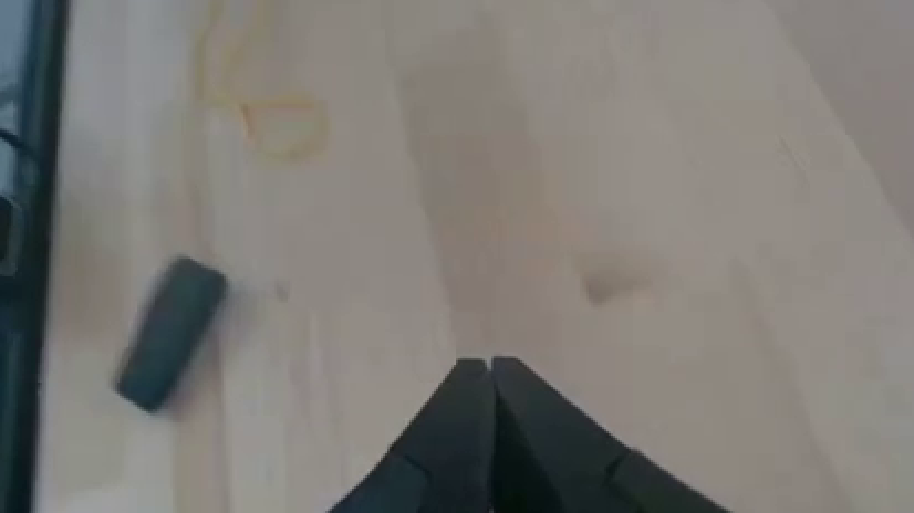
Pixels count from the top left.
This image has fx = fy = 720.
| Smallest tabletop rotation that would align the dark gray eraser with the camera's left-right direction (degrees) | 68 |
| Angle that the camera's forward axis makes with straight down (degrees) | 32 |
